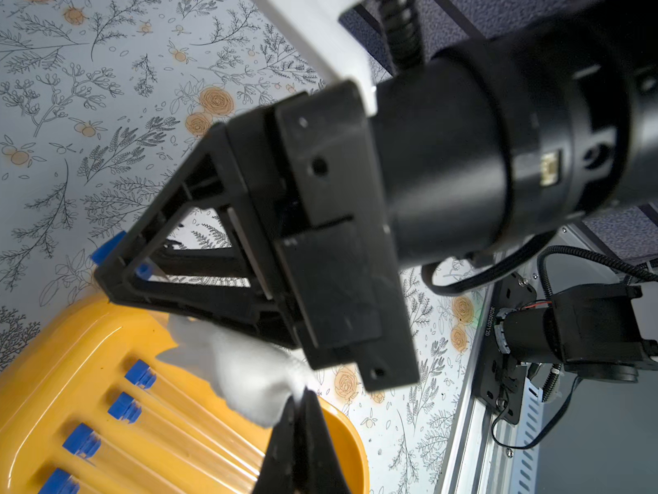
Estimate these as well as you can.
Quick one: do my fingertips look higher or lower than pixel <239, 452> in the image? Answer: higher
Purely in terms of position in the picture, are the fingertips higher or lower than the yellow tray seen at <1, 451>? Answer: higher
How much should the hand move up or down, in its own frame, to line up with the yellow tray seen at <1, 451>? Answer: down: 10.0 centimeters
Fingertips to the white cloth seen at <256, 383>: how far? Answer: 1.7 centimeters
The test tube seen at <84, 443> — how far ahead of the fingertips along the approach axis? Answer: 5.0 centimeters
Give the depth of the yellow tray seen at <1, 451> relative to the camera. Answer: 17.5 centimeters
